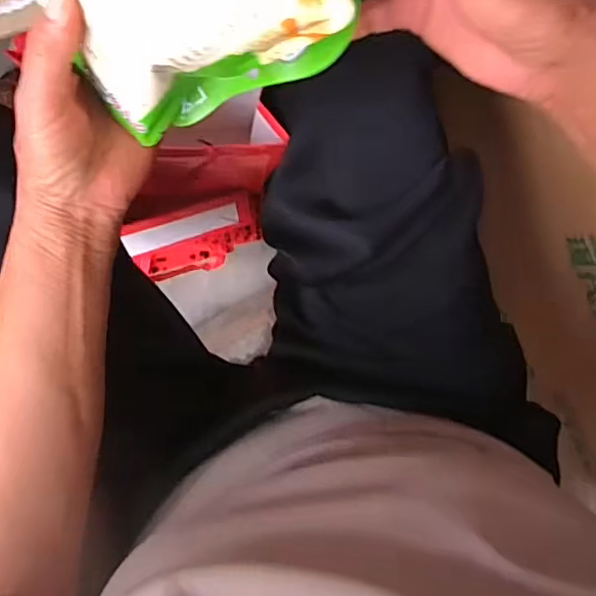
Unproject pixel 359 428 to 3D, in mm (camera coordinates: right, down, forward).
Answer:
(33, 74, 369)

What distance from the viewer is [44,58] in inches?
9.13

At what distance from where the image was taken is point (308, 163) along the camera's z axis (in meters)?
0.374

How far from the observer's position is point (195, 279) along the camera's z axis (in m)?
0.819

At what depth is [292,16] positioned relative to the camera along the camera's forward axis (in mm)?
199

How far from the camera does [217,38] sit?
0.209 m

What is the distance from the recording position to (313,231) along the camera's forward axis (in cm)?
39.6

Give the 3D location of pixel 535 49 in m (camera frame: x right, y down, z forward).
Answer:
(0.100, -0.109, 0.241)

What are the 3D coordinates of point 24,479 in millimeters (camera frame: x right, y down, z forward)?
(-146, 91, 307)

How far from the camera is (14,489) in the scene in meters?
0.305

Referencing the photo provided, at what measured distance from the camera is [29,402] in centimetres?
29.9

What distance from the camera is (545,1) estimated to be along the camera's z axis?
22.1 centimetres
